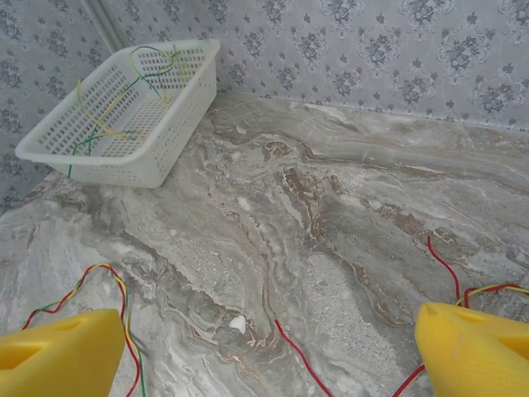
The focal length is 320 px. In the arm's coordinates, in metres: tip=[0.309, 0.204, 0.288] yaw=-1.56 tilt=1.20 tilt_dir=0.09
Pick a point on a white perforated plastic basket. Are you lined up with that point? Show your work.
White perforated plastic basket: pixel (118, 160)
Where the gripper would land if it went straight down: below the image
Gap right in the image ≈ -0.241 m
Gap up in the image ≈ 0.309 m
Image right, in the arm's axes = (cos(yaw), sin(yaw)) = (cos(-1.56), sin(-1.56)) = (0.011, -1.000)
Image up, in the arm's axes = (-sin(yaw), cos(yaw)) = (1.000, 0.011)
Move = gap right × image right + gap up × image up = -0.241 × (0.011, -1.000) + 0.309 × (1.000, 0.011) = (0.306, 0.244) m
New position = tip + move = (0.309, 0.204) + (0.306, 0.244) = (0.615, 0.448) m
Distance to move = √(0.306² + 0.244²) = 0.391 m
Lined up (within 0.02 m)? 0.391 ≥ 0.02, so no
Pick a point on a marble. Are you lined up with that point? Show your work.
Marble: pixel (293, 214)
Where the gripper would land if it went straight down: below the image
Gap right in the image ≈ -0.016 m
Gap up in the image ≈ 0.255 m
Image right, in the arm's axes = (cos(yaw), sin(yaw)) = (cos(-1.56), sin(-1.56)) = (0.011, -1.000)
Image up, in the arm's axes = (-sin(yaw), cos(yaw)) = (1.000, 0.011)
Move = gap right × image right + gap up × image up = -0.016 × (0.011, -1.000) + 0.255 × (1.000, 0.011) = (0.255, 0.019) m
New position = tip + move = (0.309, 0.204) + (0.255, 0.019) = (0.564, 0.223) m
Distance to move = √(0.255² + 0.019²) = 0.256 m
Lined up (within 0.02 m)? 0.256 ≥ 0.02, so no
